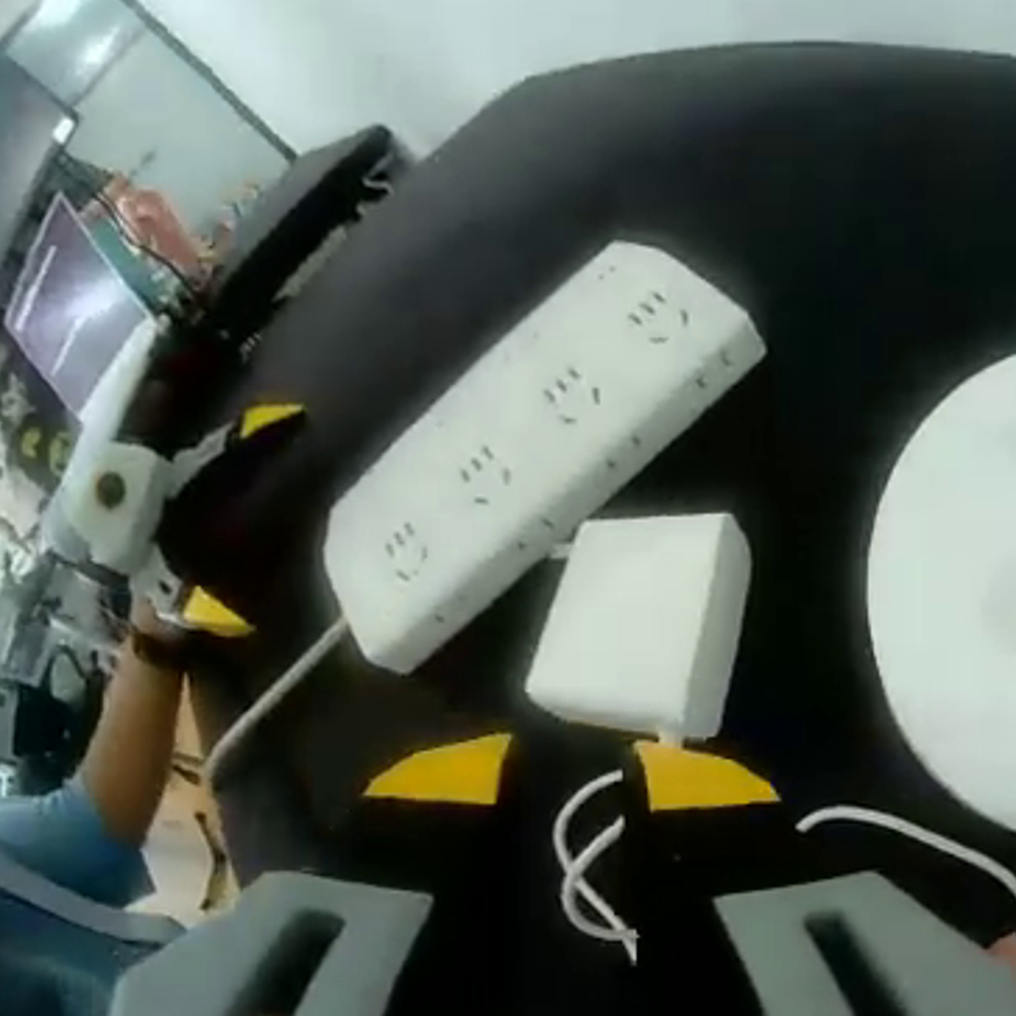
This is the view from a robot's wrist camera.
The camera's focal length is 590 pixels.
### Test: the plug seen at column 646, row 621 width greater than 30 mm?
Yes

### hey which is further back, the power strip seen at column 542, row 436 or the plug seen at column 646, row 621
The power strip

